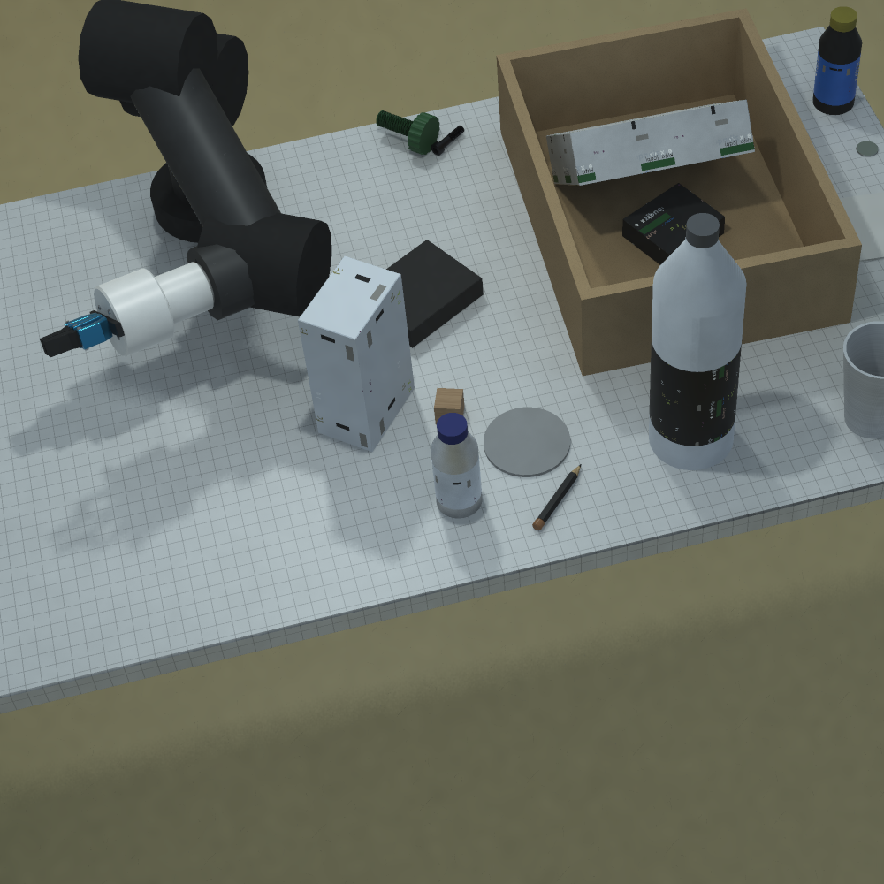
[request] Work out how far the bolt at (446,140) is from the camera's viewpoint. In metres, please. Reply in plain English.
[reply] Close to 2.29 metres.
[request] Please tell me the depth of pixel (763,24) as seen from the camera. In metres, please. Reply in plain English.
[reply] About 3.62 metres.
[request] Let me check the distance from the bottle at (456,468) to the bolt at (446,140). In metres, please. Reply in plain English.
[reply] Close to 0.56 metres.
[request] Estimate the camera's range to the coin at (867,148). In metres, please. Reply in plain English.
[reply] The camera is 2.25 metres from the coin at (867,148).
[request] Looking at this photo, what's the depth of pixel (763,263) (metres)? Reply in plain English.
[reply] I'd say 1.98 metres.
[request] What's the camera's distance to pixel (640,331) (metres)? Reply in plain English.
[reply] 2.02 metres.
[request] From the camera's point of view, which is nearer: pixel (878,102) or the bottle at (456,468)? Reply in plain English.
[reply] The bottle at (456,468) is in front.
[request] What's the as-the-crow-flies distance from pixel (878,102) to the coin at (867,148) (metres)? Reply in plain English.
[reply] Roughly 1.27 metres.
